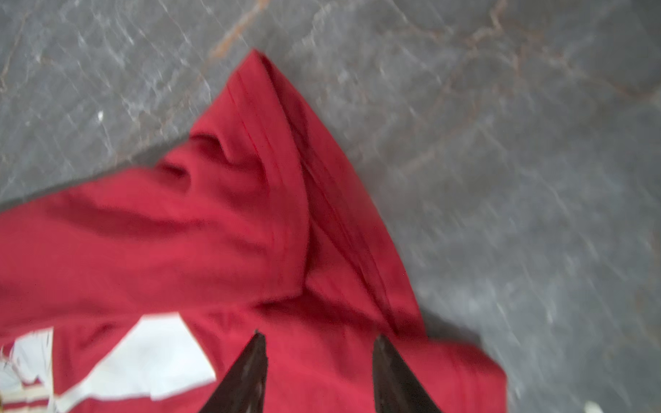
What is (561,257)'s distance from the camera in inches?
4.24

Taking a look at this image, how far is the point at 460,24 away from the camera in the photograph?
0.358 feet

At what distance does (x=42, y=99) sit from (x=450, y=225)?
25.2cm

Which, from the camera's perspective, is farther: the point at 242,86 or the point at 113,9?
the point at 113,9

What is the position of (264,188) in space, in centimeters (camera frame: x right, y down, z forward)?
(-3.3, -0.8, 11.9)

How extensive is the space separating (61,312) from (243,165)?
140mm

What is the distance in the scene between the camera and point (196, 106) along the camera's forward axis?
0.13 metres

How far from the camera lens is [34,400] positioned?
6.20 inches

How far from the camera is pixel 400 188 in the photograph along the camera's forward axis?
0.12 m

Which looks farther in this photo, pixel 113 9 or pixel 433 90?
pixel 113 9

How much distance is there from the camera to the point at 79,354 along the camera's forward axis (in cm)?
14.6

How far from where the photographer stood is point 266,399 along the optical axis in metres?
0.13

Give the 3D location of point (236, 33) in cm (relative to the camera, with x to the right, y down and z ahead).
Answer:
(-5.0, -8.5, 12.6)

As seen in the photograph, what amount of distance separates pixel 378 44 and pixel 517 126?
7.0cm

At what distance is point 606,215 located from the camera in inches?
4.12

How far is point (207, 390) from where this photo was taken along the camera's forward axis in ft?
0.44

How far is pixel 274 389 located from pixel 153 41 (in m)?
0.19

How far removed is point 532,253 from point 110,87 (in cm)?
23.6

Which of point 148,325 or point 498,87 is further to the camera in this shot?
point 148,325

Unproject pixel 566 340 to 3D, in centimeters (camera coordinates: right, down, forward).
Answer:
(10.1, 5.4, 10.9)

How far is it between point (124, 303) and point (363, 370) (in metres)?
0.13
